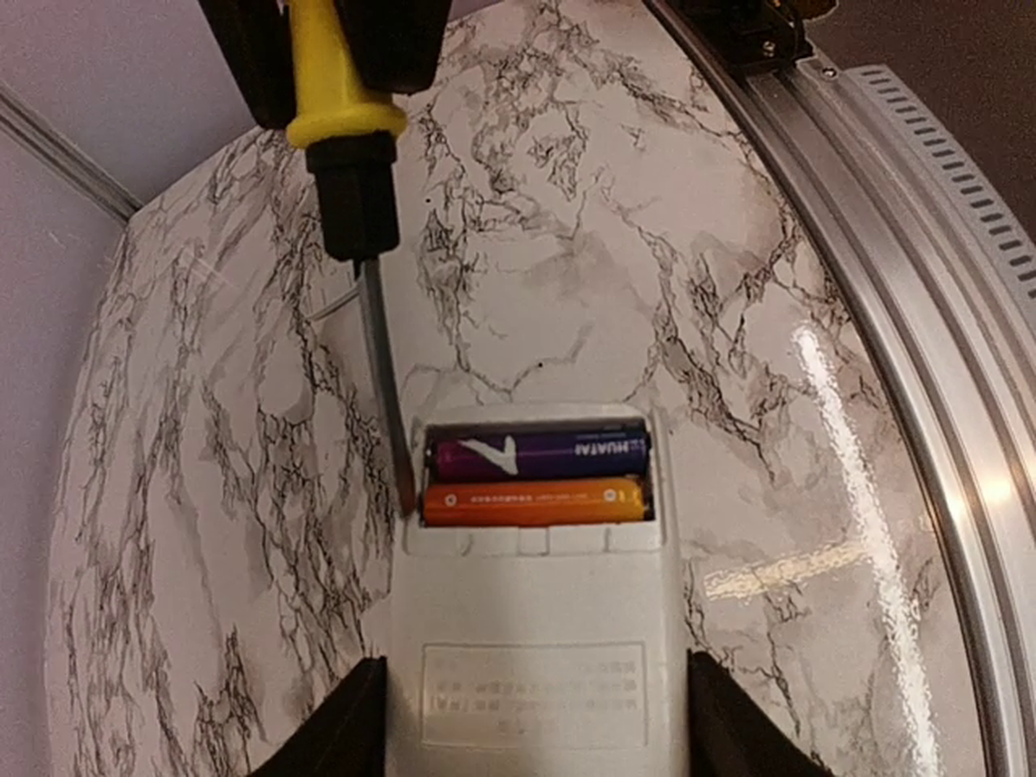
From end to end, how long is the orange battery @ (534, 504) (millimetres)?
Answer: 42 millimetres
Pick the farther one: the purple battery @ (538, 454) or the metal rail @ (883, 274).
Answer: The metal rail
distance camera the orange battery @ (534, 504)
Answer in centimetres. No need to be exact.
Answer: 10 centimetres
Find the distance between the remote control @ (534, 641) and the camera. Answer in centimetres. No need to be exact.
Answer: 9 centimetres
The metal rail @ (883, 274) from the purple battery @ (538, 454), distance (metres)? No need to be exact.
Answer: 0.23 metres
